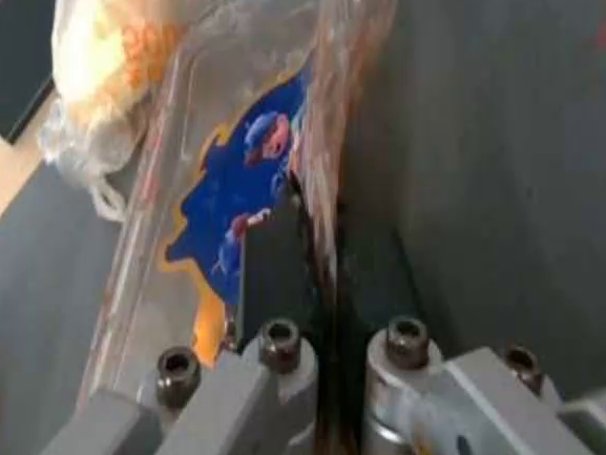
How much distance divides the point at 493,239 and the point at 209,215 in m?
0.099

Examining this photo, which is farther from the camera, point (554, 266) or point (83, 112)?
point (83, 112)

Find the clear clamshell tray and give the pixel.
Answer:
(231, 140)

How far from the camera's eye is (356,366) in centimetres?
10.2

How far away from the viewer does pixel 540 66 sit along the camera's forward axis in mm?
133

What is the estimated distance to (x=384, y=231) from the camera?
0.410 feet

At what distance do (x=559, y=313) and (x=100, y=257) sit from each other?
239 mm

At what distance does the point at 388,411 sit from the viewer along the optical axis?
92mm

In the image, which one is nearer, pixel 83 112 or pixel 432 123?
pixel 432 123

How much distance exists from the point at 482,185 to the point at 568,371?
4.1cm

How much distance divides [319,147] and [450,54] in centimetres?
5.1

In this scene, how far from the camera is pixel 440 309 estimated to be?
0.413 feet

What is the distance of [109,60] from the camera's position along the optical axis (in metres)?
0.277

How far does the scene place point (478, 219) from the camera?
0.129 m

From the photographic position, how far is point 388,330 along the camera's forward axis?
0.096 m

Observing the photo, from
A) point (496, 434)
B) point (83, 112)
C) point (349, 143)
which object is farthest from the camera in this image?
point (83, 112)

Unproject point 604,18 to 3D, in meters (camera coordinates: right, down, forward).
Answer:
(0.072, -0.038, 0.126)

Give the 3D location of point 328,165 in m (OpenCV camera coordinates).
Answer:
(0.006, -0.012, 0.133)
